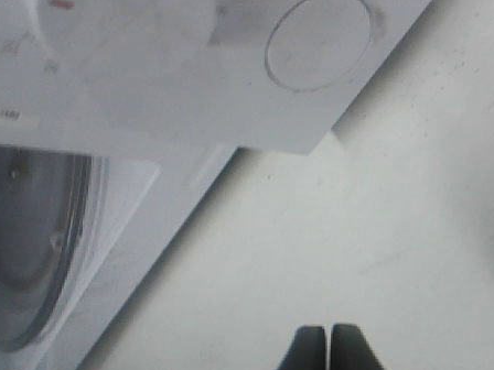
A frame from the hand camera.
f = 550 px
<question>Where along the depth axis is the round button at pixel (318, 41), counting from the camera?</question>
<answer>approx. 16.4 centimeters</answer>
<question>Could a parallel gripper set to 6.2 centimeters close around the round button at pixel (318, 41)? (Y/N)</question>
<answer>Y</answer>
